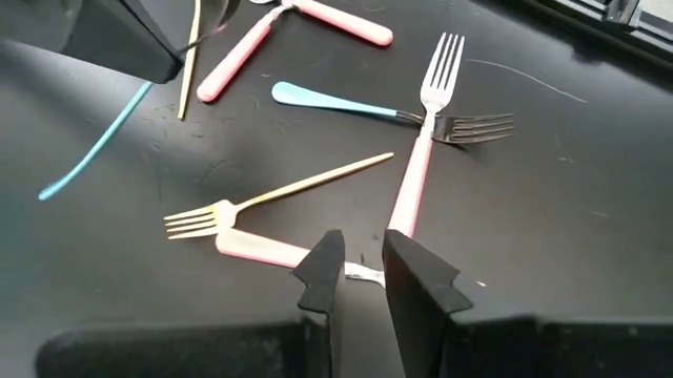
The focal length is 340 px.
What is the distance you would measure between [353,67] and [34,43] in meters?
0.234

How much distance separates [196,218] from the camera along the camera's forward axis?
0.273 meters

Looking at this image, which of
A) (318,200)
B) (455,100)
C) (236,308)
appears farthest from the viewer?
(455,100)

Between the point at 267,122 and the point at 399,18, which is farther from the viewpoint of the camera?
the point at 399,18

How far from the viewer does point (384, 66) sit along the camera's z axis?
31.5cm

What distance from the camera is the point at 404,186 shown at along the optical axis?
0.890 ft

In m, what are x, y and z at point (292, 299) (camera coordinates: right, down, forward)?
(-0.008, 0.021, 0.063)

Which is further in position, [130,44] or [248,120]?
[248,120]

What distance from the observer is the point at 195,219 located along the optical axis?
10.77 inches

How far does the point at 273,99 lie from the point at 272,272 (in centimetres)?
15.2

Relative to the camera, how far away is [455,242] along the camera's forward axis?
26.0cm

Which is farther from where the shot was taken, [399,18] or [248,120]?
[399,18]

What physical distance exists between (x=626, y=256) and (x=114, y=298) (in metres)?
0.383

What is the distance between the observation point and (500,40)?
1.049 ft

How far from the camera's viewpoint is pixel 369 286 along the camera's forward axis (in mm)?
251

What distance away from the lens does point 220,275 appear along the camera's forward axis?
0.259m

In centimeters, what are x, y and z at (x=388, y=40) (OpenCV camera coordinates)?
(4.9, -13.7, 31.9)

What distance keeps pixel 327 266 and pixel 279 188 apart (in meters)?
0.208

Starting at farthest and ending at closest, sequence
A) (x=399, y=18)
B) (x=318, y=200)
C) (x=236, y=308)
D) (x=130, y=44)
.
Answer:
(x=399, y=18) > (x=318, y=200) > (x=236, y=308) > (x=130, y=44)

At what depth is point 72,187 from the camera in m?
0.288

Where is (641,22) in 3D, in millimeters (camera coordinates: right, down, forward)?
(269, -145, 299)

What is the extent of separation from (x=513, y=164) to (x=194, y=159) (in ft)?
0.875

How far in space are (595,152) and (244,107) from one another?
0.983 feet
